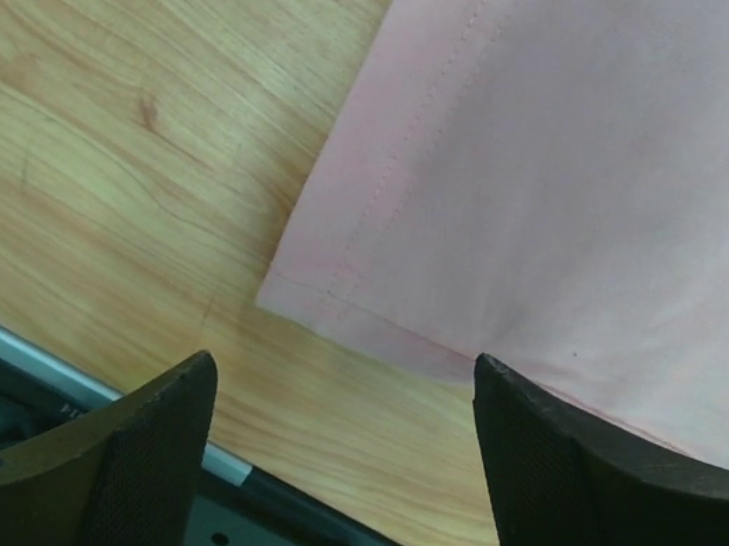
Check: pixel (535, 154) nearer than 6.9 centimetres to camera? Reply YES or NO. NO.
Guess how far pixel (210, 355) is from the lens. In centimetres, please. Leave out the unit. 15.6
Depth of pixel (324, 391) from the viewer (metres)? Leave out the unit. 0.170
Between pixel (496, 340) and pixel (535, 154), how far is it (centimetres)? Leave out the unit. 5.3
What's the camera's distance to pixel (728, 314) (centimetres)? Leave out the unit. 15.1
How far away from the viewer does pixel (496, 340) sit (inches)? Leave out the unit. 6.3
